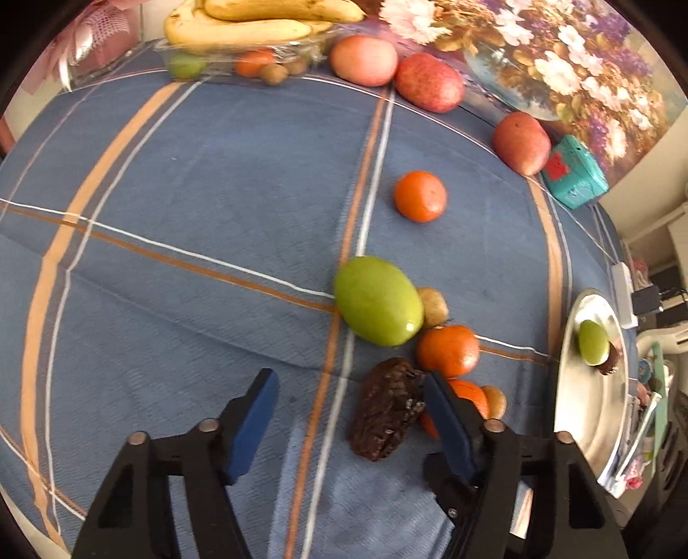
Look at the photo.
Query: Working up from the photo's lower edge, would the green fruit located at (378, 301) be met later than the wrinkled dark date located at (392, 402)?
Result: yes
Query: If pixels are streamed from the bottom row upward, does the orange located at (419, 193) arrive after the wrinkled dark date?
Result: yes
